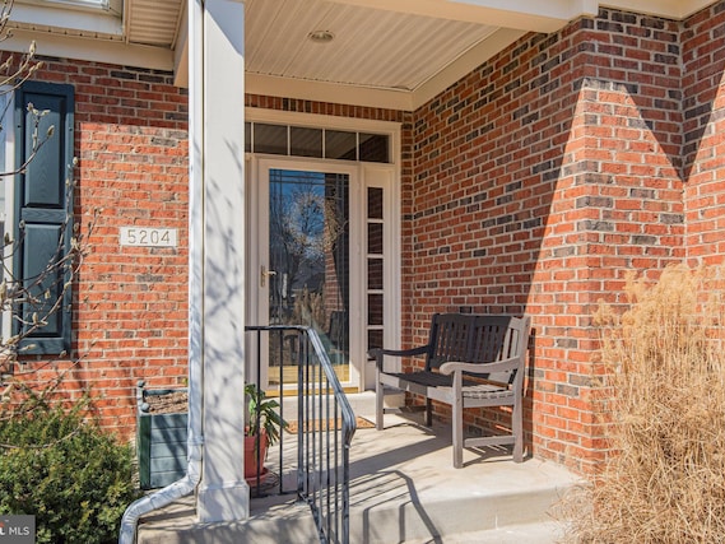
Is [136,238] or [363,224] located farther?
[363,224]

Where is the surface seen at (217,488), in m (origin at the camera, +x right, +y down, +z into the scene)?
(-0.65, 0.98, 2.96)

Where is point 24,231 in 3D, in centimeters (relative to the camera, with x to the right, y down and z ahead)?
(-210, -25, 407)

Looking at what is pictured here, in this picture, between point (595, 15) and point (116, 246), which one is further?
point (116, 246)

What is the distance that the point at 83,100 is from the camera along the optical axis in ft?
14.7

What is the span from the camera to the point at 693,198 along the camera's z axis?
3.90 metres

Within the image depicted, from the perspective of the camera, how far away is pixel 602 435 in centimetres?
363

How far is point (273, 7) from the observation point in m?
4.10

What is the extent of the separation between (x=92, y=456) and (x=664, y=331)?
9.12 ft

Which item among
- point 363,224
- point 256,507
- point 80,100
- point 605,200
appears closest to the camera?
point 256,507

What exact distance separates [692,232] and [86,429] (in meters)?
3.66

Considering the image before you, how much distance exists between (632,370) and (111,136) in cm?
359

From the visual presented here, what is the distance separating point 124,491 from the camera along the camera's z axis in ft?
9.92

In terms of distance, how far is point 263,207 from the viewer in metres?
5.38

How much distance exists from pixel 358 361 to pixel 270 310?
2.85 ft

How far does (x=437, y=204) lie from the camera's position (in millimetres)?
5352

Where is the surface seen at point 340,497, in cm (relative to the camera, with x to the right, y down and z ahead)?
(-11, 116, 339)

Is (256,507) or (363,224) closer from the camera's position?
(256,507)

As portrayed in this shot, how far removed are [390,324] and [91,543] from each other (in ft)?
10.7

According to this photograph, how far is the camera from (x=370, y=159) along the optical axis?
18.9ft

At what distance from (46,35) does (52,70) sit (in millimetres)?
226

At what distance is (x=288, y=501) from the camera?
3263mm

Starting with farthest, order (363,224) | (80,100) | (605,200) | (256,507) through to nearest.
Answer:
(363,224) > (80,100) > (605,200) > (256,507)
